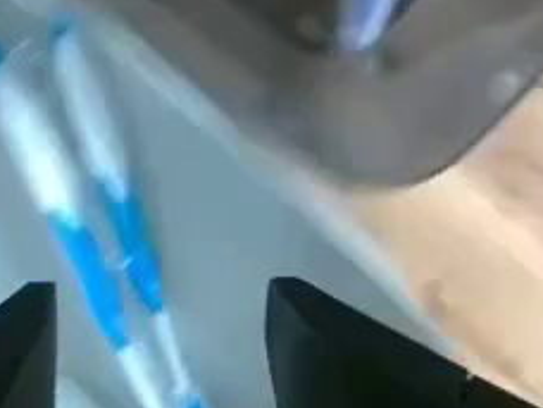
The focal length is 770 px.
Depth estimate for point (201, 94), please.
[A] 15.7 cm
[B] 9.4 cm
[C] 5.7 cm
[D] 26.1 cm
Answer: D
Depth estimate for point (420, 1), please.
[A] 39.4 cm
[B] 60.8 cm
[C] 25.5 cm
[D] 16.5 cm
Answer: C
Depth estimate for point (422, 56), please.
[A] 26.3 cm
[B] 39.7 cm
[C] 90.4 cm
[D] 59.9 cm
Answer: A
